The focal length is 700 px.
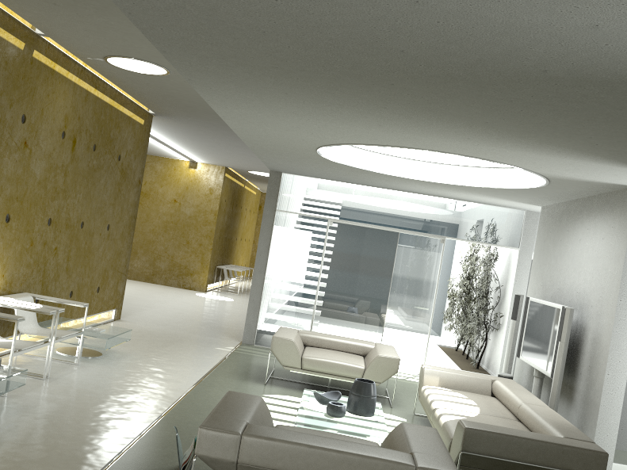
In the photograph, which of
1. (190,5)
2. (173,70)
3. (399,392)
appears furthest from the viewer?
(399,392)

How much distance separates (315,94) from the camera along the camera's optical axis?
4846 mm

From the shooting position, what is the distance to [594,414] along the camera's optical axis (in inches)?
266

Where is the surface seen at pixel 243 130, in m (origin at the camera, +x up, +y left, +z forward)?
(1.05, 0.70, 7.06)

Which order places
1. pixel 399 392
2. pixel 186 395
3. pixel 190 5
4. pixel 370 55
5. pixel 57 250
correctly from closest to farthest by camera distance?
1. pixel 190 5
2. pixel 370 55
3. pixel 186 395
4. pixel 57 250
5. pixel 399 392

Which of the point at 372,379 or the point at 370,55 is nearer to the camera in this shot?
the point at 370,55

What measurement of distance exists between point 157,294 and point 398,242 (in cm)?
705

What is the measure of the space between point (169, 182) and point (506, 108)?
14.6 m

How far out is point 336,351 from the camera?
864cm

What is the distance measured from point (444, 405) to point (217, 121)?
19.7 ft

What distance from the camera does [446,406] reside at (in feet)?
21.2

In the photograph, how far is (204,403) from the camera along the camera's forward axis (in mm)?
6704

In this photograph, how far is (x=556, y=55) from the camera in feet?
10.6

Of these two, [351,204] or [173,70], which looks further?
[351,204]

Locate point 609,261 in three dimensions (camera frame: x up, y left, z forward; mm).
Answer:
(-267, -2903, 7033)

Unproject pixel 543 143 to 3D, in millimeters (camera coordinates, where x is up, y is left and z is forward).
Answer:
(682, -1705, 5308)

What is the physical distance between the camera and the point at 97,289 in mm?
9909

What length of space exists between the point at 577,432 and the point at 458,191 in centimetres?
462

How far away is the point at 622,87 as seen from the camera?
357cm

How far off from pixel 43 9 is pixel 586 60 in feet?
15.1

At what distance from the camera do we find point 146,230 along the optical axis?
1813cm

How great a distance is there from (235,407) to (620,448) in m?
4.26

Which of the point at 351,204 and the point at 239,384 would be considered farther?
the point at 351,204
